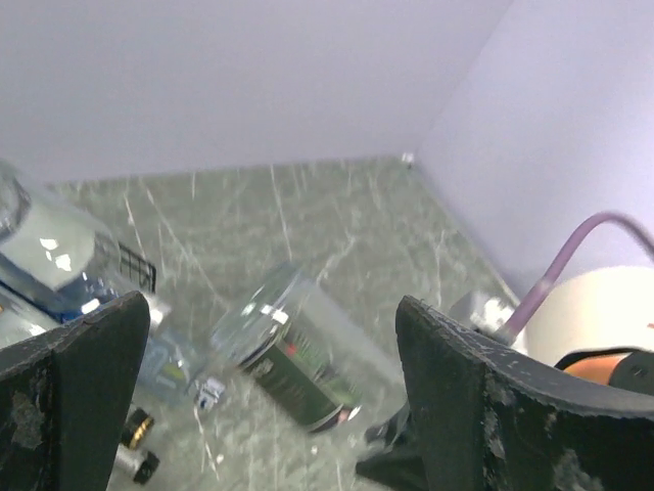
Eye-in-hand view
[request] Judging by depth only, is the point at column 580, row 325 nearer to the viewer than the point at column 406, row 219?
[reply] Yes.
[request] Is the point at column 193, row 183 nearer the camera than the point at column 184, row 33 is?
[reply] No.
[request] How far from the camera would you say the point at column 45, row 202 is?
[reply] 40.5 cm.
[request] Which object lies further away from the lens, the point at column 326, row 207 or the point at column 240, row 260?
[reply] The point at column 326, row 207.
[request] Next, the distance between the point at column 45, row 202 and the point at column 580, row 325.
[reply] 60.5 cm.
[request] How far is the point at column 326, row 207 to the point at column 193, row 183?
[reply] 23.9 cm.
